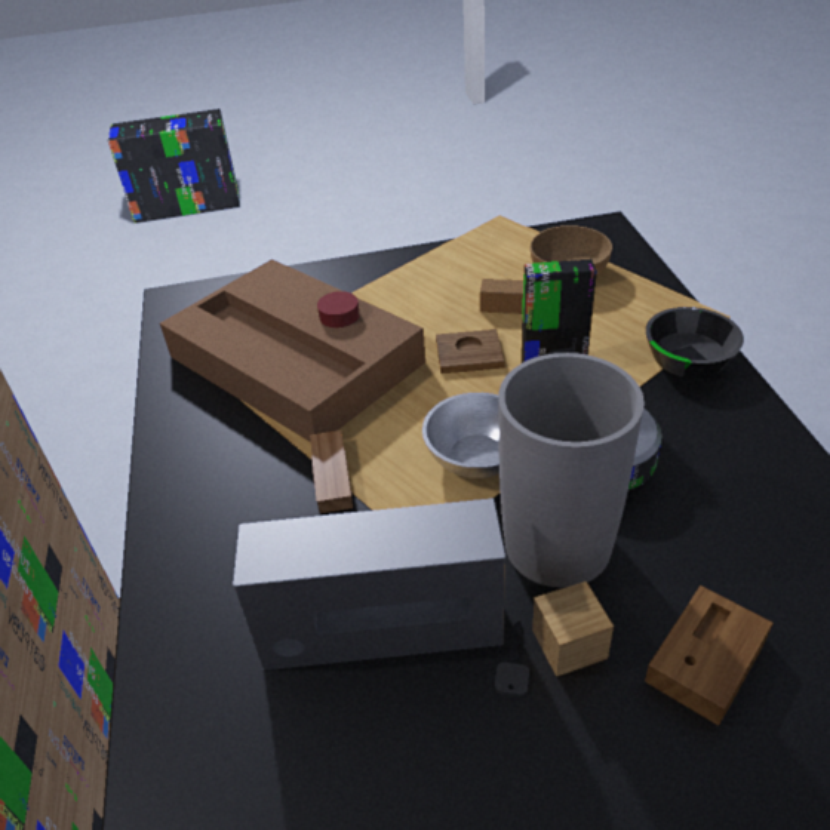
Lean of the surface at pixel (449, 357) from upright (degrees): 89
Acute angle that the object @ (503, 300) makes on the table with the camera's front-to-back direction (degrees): 77
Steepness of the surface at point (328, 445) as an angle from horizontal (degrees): 0
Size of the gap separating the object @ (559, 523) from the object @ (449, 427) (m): 0.02
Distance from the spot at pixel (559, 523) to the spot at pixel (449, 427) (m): 0.19
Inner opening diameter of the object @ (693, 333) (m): 0.08
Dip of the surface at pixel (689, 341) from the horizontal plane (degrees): 0
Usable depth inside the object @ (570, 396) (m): 0.14
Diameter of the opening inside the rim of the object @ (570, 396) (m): 0.08
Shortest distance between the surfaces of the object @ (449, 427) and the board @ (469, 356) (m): 0.07
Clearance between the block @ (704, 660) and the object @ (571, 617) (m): 0.03
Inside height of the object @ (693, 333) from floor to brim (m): 0.02
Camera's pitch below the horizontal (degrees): 42
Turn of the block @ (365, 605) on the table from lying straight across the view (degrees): 5
